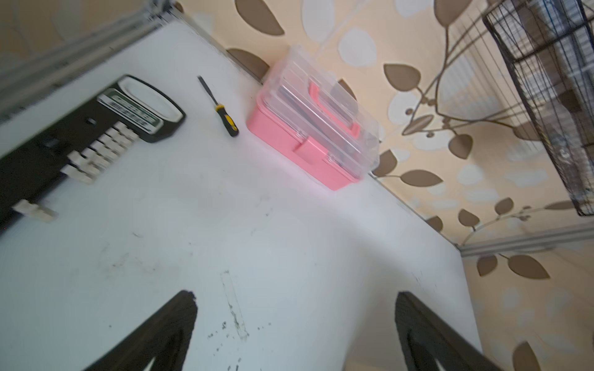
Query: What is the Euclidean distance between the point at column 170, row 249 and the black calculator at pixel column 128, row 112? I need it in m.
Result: 0.187
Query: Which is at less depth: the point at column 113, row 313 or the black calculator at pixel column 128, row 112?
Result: point at column 113, row 313
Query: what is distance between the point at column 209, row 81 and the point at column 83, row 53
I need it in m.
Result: 0.180
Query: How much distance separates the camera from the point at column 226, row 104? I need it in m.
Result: 0.408
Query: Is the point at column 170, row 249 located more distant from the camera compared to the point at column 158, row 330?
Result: Yep.
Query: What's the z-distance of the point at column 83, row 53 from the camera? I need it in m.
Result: 0.317
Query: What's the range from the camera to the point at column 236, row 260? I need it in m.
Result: 0.311
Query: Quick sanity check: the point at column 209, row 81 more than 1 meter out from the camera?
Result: Nope.
